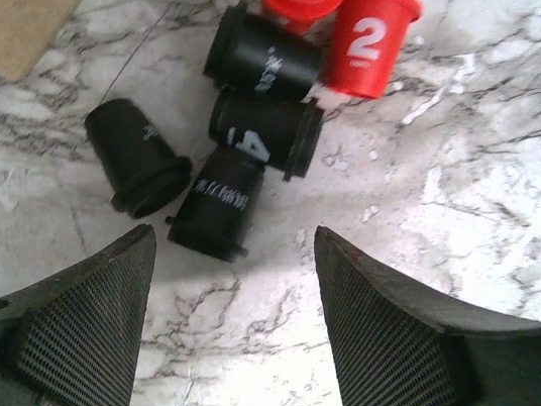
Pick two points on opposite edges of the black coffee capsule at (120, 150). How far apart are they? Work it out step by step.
Actual size ≈ 4.7 cm
Opposite edges: (87, 117), (169, 201)
Size in pixels = √((169 − 87)² + (201 − 117)²) = 117 px
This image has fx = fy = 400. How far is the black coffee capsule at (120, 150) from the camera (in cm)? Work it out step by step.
Depth = focal length × actual size ÷ size in pixels = 400 × 4.7 ÷ 117 = 16.1 cm
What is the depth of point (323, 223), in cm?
18.2
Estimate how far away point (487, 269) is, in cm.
18.5
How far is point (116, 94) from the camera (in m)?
0.179
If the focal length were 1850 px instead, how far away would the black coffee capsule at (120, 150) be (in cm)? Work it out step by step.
Depth = focal length × actual size ÷ size in pixels = 1850 × 4.7 ÷ 117 = 74.3 cm
